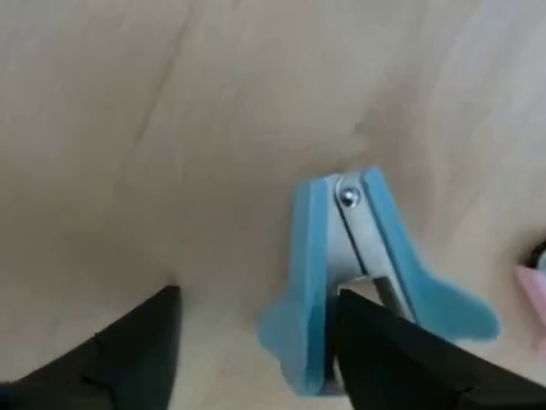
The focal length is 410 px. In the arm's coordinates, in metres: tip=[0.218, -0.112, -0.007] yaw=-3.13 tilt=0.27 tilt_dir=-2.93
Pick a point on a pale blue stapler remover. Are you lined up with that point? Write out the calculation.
Pale blue stapler remover: at (311, 261)
Where the gripper would land: (247, 296)
Offset right in the image ~ 0.008 m
Offset up in the image ~ 0.016 m
Image right, in the arm's axes = (cos(yaw), sin(yaw)) = (cos(-3.13), sin(-3.13)) = (-1.000, -0.012)
Image up, in the arm's axes = (-sin(yaw), cos(yaw)) = (0.012, -1.000)
Move = offset right * image right + offset up * image up = 0.008 * (-1.000, -0.012) + 0.016 * (0.012, -1.000) = (-0.008, -0.016) m
Goal = tip + move = (0.218, -0.112) + (-0.008, -0.016) = (0.210, -0.128) m
Length of the move = sqrt((-0.008)**2 + (-0.016)**2) = 0.018 m
Lined up (within 0.02 m)? 0.018 < 0.02, so yes
